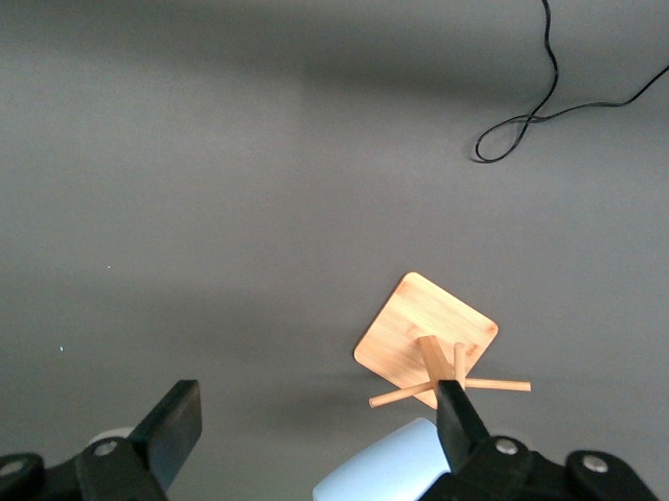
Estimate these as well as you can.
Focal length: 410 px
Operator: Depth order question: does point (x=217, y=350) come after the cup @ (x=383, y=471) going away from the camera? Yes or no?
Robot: Yes.
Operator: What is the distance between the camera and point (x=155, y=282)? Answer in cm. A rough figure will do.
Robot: About 62 centimeters.
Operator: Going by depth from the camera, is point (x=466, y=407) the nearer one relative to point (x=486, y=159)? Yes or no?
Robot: Yes.
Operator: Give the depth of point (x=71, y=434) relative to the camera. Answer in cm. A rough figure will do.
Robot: About 66 centimeters.
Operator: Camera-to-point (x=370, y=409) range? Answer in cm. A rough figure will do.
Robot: About 63 centimeters.
